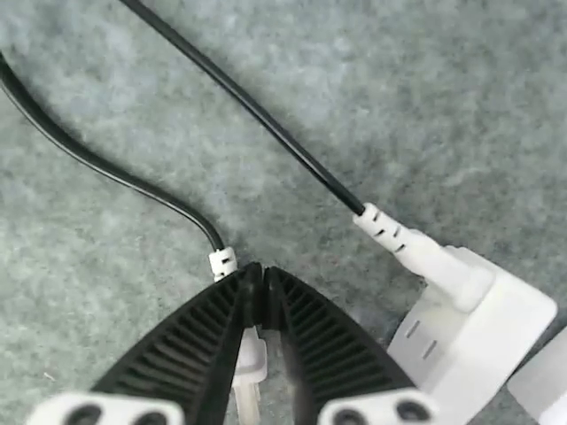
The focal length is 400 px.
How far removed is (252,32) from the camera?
0.114 metres

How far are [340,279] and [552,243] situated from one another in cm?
7.3

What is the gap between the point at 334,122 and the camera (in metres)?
0.120

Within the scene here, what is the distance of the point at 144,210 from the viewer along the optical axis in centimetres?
12.6

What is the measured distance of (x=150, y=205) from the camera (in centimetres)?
12.6

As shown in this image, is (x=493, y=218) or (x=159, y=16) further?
(x=493, y=218)

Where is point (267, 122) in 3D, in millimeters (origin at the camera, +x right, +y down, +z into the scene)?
(-3, -25, 118)

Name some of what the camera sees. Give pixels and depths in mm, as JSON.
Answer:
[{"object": "broader plug", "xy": [469, 310], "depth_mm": 113}]

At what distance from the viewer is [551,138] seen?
0.127m

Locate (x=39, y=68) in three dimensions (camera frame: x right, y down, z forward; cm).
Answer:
(-6.7, -3.9, 11.3)

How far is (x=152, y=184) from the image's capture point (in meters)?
0.124

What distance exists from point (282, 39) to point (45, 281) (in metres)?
0.105

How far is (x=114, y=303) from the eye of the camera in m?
0.133

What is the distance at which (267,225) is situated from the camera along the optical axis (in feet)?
0.426

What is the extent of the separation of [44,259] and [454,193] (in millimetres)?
132

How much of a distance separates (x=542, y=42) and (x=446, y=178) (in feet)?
0.156
